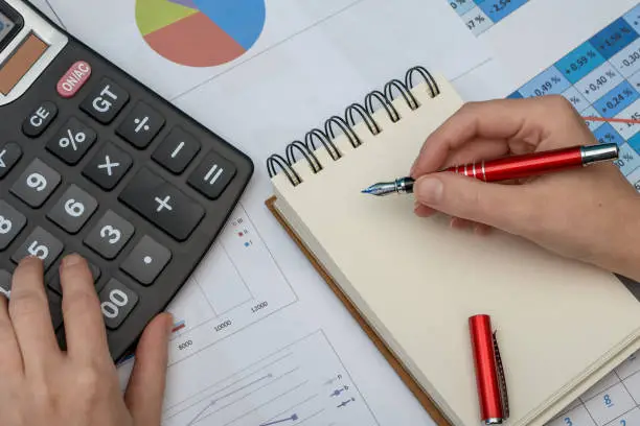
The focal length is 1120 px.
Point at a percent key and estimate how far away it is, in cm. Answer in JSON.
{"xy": [72, 141], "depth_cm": 50.3}
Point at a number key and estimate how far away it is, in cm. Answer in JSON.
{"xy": [40, 247], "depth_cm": 49.1}
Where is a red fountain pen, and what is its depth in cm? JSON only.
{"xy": [515, 166], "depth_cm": 47.3}
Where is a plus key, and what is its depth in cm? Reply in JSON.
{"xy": [162, 204], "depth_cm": 50.3}
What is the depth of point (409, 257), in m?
0.498
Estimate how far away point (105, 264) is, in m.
0.494
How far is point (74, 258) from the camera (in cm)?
48.8
